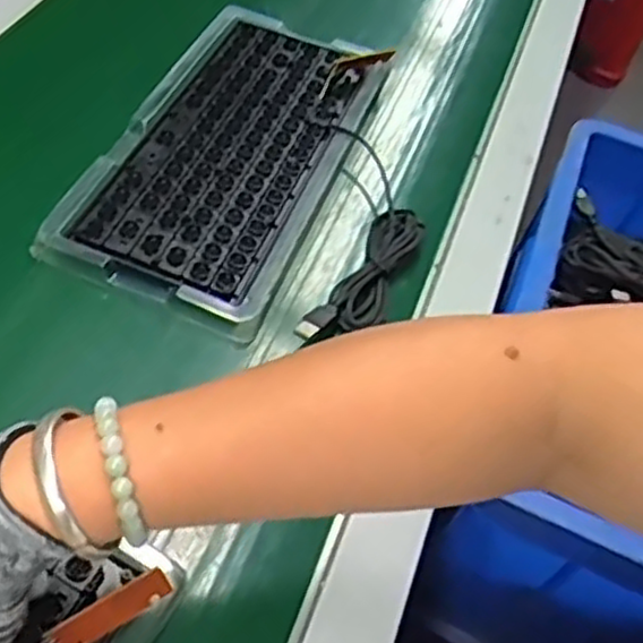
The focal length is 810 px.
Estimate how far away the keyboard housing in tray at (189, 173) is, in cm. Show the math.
Edges: (280, 21), (140, 293)
Actual span ≈ 22.8 cm
Span in the image = √((280 − 140)² + (293 − 21)²) = 306 px
Distance from the camera = focal length × actual span ÷ span in the image = 810 × 22.8 ÷ 306 = 60.4 cm
